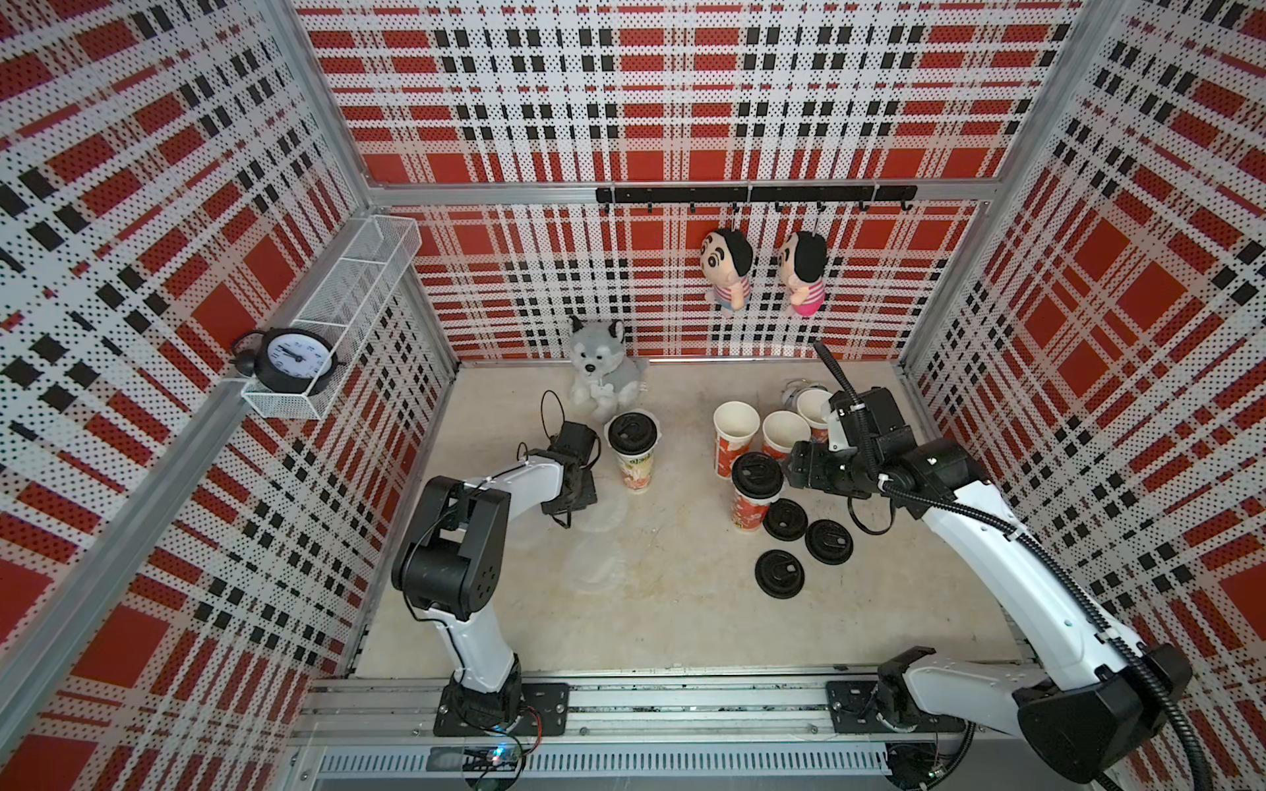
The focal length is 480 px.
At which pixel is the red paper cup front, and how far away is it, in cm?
(748, 513), 86.8 cm
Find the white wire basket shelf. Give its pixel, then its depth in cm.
(305, 371), 65.4 cm
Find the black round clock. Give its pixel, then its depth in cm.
(291, 361), 65.3 cm
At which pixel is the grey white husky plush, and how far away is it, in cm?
(606, 376), 104.4 cm
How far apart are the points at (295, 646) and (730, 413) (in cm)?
79.9
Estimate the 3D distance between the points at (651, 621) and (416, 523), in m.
0.480
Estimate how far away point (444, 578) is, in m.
0.487
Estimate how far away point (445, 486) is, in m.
0.525
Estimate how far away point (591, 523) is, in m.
0.953
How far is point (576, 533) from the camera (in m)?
0.948
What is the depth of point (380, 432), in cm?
97.9
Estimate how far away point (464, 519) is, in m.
0.544
